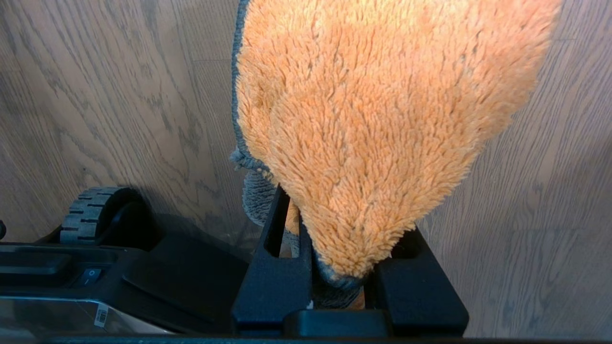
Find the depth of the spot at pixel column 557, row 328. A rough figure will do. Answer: About 63 cm.
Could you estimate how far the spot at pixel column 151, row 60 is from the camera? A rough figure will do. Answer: About 43 cm.
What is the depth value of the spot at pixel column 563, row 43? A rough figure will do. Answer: About 39 cm.
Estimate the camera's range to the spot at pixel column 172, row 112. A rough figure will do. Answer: About 46 cm.
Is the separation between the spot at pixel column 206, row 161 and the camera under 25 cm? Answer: No.
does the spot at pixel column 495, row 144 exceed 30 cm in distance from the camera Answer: Yes.
